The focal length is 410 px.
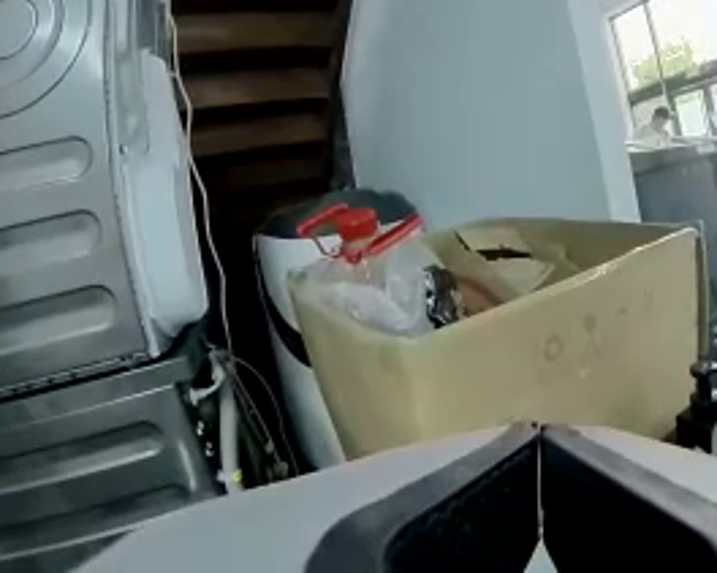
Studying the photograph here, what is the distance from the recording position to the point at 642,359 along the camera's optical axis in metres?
0.474

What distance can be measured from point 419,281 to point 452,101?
2.703 ft

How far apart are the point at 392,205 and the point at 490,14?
0.684 meters

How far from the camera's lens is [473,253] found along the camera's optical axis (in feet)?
2.703

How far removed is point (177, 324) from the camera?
2.273ft

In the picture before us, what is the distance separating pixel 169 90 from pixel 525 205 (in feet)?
2.706

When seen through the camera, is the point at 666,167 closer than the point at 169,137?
No

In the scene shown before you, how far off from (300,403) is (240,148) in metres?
1.270

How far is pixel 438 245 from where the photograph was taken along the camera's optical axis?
91.5 cm

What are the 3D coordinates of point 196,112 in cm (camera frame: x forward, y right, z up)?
(182.9, -75.9, 73.4)

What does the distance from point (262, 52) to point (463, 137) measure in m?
1.040

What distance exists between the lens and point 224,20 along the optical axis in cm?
154.3

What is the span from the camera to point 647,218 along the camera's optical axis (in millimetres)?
881

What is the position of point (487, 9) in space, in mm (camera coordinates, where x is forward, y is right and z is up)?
(897, 286, 732)

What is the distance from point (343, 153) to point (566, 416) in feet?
7.259

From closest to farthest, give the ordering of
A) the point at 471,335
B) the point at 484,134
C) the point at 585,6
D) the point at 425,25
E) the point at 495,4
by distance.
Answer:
the point at 471,335 → the point at 585,6 → the point at 495,4 → the point at 484,134 → the point at 425,25

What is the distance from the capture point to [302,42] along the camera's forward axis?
163.5cm

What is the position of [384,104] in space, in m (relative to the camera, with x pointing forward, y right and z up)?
(1.759, 0.076, 0.804)

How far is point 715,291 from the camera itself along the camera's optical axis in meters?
0.948

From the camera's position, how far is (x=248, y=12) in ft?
5.115

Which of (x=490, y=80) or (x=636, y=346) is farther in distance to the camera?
(x=490, y=80)

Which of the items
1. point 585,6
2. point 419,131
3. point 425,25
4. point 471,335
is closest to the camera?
point 471,335

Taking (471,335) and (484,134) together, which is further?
(484,134)
